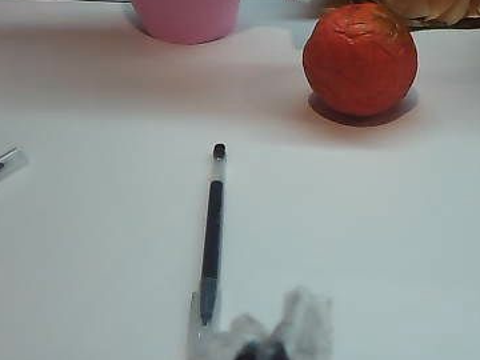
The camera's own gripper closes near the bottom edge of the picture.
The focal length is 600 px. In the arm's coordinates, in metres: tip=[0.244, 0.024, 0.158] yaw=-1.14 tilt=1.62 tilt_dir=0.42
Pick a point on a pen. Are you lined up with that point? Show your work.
Pen: pixel (210, 232)
Going straight down, the gripper lands: below the image
Gap right in the image ≈ -0.056 m
Gap up in the image ≈ 0.177 m
Image right, in the arm's axes = (cos(yaw), sin(yaw)) = (cos(-1.14), sin(-1.14)) = (0.418, -0.909)
Image up, in the arm's axes = (-sin(yaw), cos(yaw)) = (0.909, 0.418)
Move = gap right × image right + gap up × image up = -0.056 × (0.418, -0.909) + 0.177 × (0.909, 0.418) = (0.137, 0.125) m
New position = tip + move = (0.244, 0.024) + (0.137, 0.125) = (0.381, 0.149) m
Distance to move = √(0.137² + 0.125²) = 0.185 m
Lined up (within 0.02 m)? 0.185 ≥ 0.02, so no
